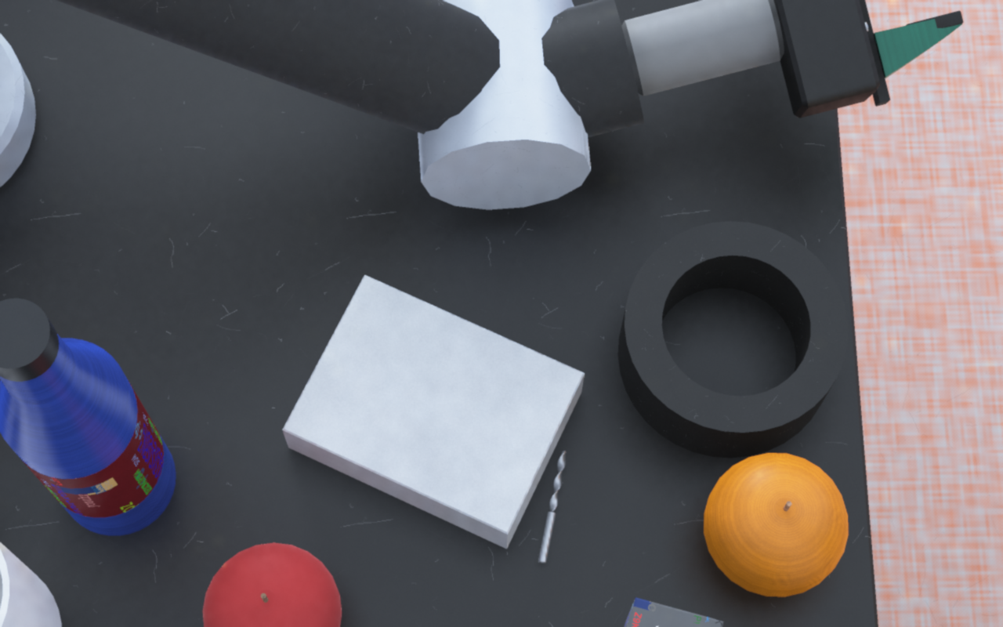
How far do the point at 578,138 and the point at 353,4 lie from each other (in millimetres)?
139

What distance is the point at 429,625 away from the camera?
940 millimetres

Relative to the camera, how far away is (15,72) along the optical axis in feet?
3.296

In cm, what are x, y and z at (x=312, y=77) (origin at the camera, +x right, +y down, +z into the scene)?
(-9.1, -11.3, 89.1)

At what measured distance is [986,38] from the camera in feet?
6.148

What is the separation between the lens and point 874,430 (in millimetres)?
1733

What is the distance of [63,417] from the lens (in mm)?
799

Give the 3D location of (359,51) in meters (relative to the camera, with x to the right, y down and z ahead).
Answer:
(-0.068, -0.125, 0.888)

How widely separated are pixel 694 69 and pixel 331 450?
10.62 inches

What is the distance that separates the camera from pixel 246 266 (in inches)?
39.55

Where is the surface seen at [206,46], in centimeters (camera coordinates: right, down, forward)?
(-13.7, -12.4, 86.3)

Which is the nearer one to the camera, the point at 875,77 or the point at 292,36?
the point at 292,36

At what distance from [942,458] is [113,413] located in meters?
1.077

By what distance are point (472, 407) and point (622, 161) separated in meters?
0.177

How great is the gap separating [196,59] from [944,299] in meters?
0.953

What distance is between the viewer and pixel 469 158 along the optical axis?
0.938 meters

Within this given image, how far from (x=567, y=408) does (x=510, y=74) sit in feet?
0.562

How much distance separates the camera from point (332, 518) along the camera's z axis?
95.8 centimetres

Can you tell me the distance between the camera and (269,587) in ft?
2.897

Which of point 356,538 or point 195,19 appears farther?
point 356,538

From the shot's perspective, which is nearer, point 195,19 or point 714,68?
point 195,19
